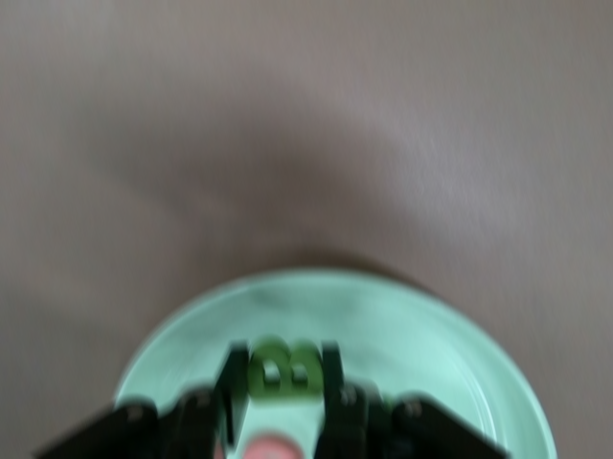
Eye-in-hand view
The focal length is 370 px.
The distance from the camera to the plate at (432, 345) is 164 millimetres.
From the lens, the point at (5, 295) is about 190 millimetres away.
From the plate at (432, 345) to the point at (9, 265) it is 211 millimetres.
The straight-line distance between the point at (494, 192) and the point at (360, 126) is 64 millimetres.
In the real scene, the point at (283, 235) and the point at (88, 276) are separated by 102 millimetres, point to point.
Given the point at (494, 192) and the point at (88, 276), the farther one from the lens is the point at (88, 276).
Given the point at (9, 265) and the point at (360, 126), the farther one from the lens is the point at (9, 265).
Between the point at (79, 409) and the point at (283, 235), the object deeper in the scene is the point at (79, 409).
